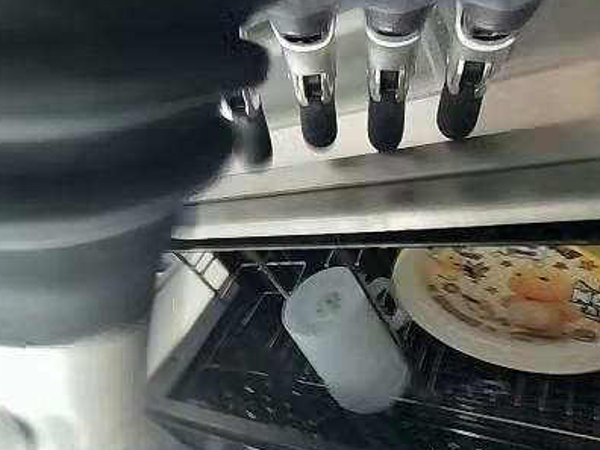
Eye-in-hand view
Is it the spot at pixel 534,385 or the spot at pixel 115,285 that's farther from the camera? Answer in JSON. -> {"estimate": "spot at pixel 534,385"}
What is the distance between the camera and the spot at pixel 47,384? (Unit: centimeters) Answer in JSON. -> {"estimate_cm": 10.0}
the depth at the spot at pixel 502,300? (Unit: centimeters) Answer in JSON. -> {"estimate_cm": 38.0}
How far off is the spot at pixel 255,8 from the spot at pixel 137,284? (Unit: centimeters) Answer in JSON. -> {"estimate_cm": 4.8}
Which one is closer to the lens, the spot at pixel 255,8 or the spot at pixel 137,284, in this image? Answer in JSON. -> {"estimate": "spot at pixel 255,8"}
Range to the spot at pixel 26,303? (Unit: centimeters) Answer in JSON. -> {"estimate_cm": 7.6}
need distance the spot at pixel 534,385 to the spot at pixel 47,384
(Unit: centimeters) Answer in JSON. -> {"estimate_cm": 38.5}
